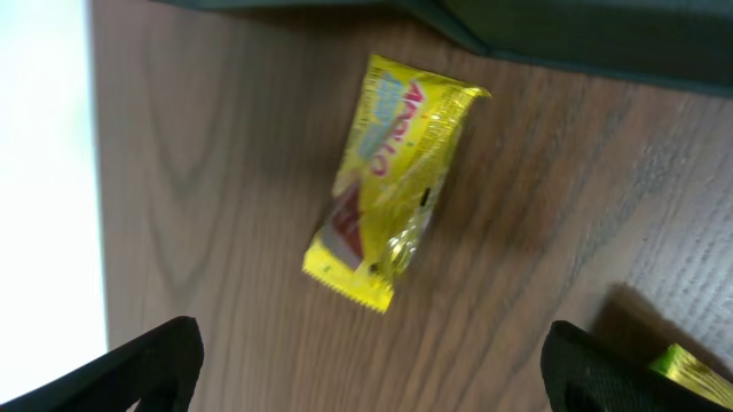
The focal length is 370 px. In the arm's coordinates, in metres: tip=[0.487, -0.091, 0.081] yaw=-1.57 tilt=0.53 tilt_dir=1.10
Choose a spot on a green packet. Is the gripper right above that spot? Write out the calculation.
Green packet: at (678, 365)
Where the gripper would land: (456, 243)
Error right in the picture: about 0.081 m
Error up in the picture: about -0.021 m
Picture right, in the arm's axes = (cos(yaw), sin(yaw)) = (cos(-1.57), sin(-1.57)) = (0.001, -1.000)
Picture up, in the arm's axes = (-sin(yaw), cos(yaw)) = (1.000, 0.001)
Move = error right * picture right + error up * picture up = 0.081 * (0.001, -1.000) + (-0.021) * (1.000, 0.001) = (-0.021, -0.081) m
Goal = tip + move = (0.487, -0.091) + (-0.021, -0.081) = (0.466, -0.172) m
Length of the move = sqrt((-0.021)^2 + (-0.081)^2) = 0.084 m
Lined up (within 0.02 m)? 0.084 >= 0.02, so no
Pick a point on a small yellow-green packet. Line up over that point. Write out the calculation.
Small yellow-green packet: at (416, 102)
Where the gripper would land: (456, 243)
Error right in the picture: about -0.013 m
Error up in the picture: about 0.062 m
Picture right, in the arm's axes = (cos(yaw), sin(yaw)) = (cos(-1.57), sin(-1.57)) = (0.001, -1.000)
Picture up, in the arm's axes = (-sin(yaw), cos(yaw)) = (1.000, 0.001)
Move = error right * picture right + error up * picture up = -0.013 * (0.001, -1.000) + 0.062 * (1.000, 0.001) = (0.062, 0.013) m
Goal = tip + move = (0.487, -0.091) + (0.062, 0.013) = (0.549, -0.078) m
Length of the move = sqrt(0.062^2 + 0.013^2) = 0.063 m
Lined up before the move (within 0.02 m)? 0.063 >= 0.02, so no
